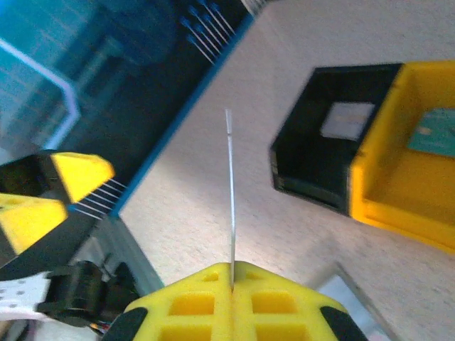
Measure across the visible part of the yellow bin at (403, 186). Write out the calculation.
Actual size ≈ 18.4 cm
Edges: (402, 66), (402, 234)
Apparent size = 234 - 66 = 168 px
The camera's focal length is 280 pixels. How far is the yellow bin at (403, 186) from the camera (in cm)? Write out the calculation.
Depth = focal length × actual size / apparent size = 280 × 18.4 / 168 = 30.7 cm
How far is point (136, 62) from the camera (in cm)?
68.1
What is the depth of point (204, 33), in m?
0.756
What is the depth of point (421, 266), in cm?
27.8
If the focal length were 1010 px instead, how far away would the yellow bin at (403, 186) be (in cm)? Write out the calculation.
Depth = focal length × actual size / apparent size = 1010 × 18.4 / 168 = 110.6 cm
